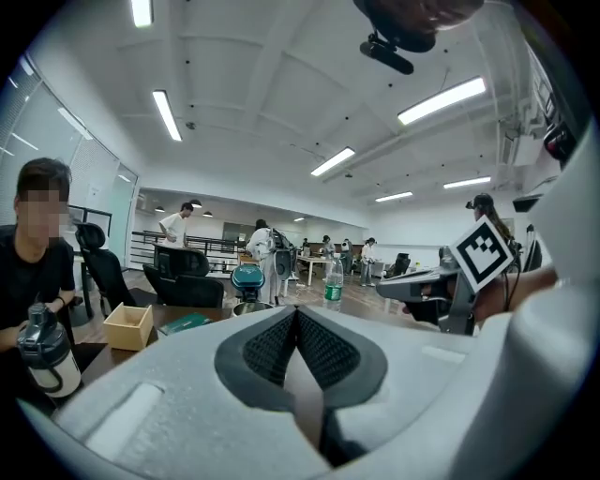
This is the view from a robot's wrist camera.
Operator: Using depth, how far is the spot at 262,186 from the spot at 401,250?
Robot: 532 cm
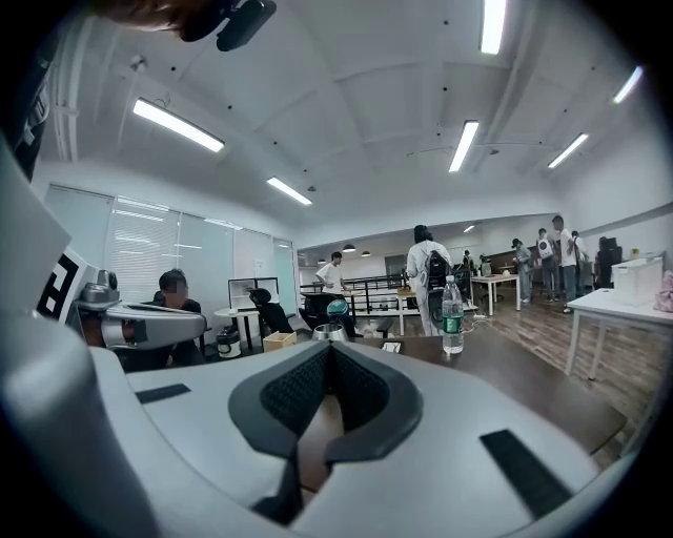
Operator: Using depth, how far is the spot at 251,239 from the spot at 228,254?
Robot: 71 cm
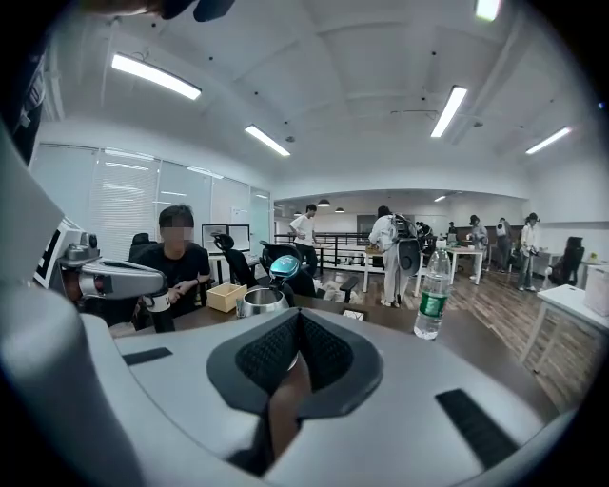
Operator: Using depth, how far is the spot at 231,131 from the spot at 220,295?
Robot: 378 cm
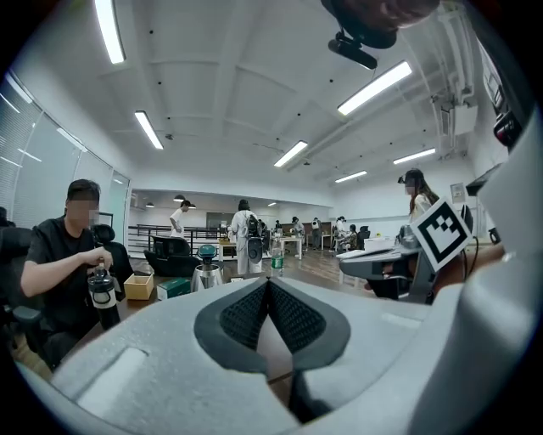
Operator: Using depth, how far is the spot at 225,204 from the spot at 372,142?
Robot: 590 cm
